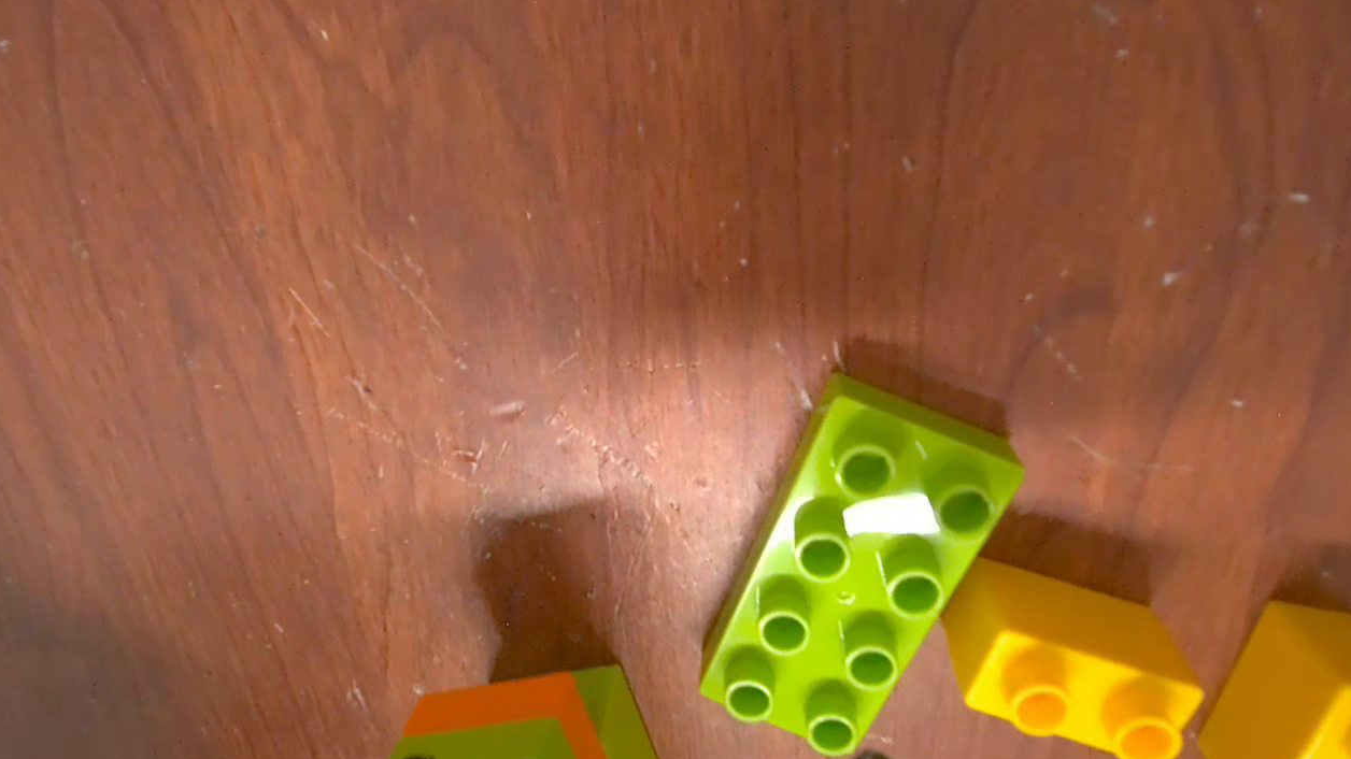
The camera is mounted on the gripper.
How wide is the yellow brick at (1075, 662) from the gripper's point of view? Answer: I'd estimate 2.5 cm.
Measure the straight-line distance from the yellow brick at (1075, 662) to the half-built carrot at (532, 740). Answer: It's about 8.7 cm.
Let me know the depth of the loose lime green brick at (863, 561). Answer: Maybe 11.9 cm.
